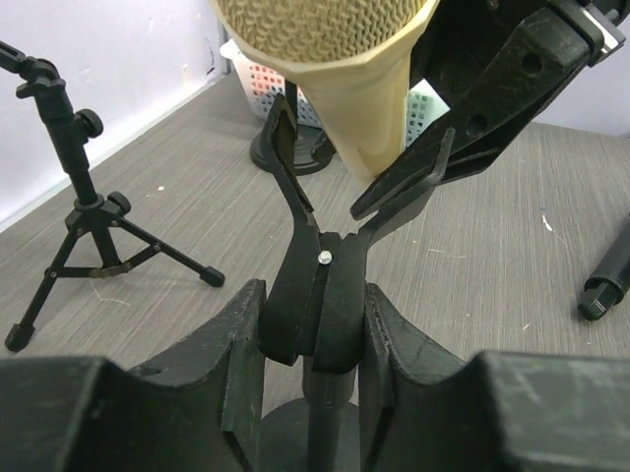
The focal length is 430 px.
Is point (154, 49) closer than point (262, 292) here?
No

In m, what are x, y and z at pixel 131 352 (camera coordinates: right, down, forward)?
(-0.148, 0.094, 0.340)

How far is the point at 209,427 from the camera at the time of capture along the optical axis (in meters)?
0.071

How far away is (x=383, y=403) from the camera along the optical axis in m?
0.081

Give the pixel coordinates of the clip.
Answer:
(297,197)

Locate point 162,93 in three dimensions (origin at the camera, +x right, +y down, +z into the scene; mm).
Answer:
(-245, -229, 684)

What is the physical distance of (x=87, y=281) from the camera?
0.397 m

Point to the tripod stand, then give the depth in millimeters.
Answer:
(86, 216), 338 millimeters

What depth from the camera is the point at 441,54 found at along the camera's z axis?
20.7 cm

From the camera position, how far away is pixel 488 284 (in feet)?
1.347

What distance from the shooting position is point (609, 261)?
0.397 meters

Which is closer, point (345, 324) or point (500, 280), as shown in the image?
point (345, 324)

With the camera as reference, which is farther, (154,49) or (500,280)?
(154,49)

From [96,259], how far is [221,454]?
394 millimetres

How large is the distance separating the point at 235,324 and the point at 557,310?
37.9cm

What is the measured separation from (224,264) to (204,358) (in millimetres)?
347

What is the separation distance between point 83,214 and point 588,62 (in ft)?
1.116

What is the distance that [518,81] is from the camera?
14.9cm

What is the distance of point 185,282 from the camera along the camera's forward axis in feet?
1.311
